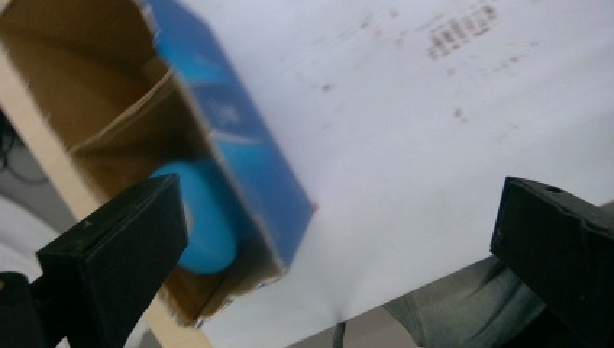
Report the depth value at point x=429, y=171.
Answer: around 35 cm
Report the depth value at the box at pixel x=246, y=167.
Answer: around 24 cm
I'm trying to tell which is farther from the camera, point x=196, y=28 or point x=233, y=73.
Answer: point x=233, y=73
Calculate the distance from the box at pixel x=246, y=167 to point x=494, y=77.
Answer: around 27 cm
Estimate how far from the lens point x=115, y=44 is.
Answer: around 31 cm
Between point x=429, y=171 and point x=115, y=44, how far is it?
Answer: around 35 cm
